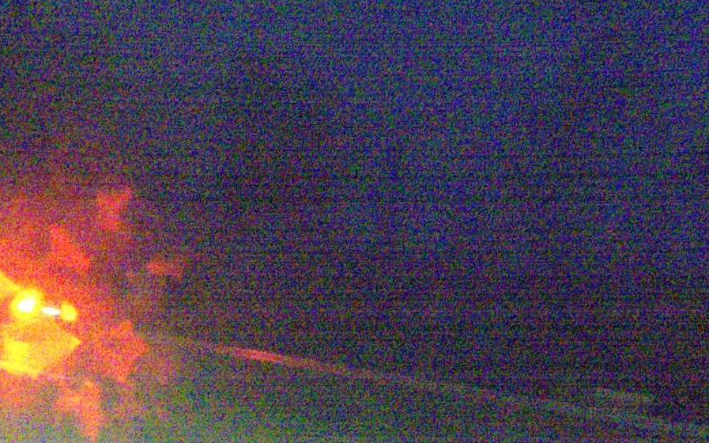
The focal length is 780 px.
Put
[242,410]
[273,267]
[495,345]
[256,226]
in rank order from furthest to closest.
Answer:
[256,226]
[495,345]
[273,267]
[242,410]

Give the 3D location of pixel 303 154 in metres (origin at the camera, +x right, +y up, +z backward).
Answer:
(-3.38, 4.21, -53.98)

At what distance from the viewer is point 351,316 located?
1431 inches

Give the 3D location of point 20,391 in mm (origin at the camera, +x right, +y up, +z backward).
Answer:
(-4635, -2288, -10759)

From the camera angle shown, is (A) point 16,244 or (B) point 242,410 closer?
(B) point 242,410

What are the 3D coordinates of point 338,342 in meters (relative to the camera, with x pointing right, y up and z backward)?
(-0.69, -5.17, -34.20)

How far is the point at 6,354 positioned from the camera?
14.6m

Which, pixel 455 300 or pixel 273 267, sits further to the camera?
pixel 455 300

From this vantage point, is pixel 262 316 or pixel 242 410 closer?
pixel 242 410

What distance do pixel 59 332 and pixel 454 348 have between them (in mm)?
35148

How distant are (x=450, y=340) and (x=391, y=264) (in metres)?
9.21

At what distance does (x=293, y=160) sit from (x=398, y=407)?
31.6m

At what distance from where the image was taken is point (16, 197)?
155ft

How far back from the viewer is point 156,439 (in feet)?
27.8

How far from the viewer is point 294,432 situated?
34.1ft

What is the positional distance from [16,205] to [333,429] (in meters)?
41.2

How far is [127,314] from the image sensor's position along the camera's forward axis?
42.4 metres

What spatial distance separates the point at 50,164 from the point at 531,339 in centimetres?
2972

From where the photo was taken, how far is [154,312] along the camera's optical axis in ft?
139

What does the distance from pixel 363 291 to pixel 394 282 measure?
79.2 ft

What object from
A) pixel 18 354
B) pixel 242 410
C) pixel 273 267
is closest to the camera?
pixel 242 410

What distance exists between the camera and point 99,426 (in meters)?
8.89

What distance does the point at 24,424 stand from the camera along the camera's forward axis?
8.31 metres
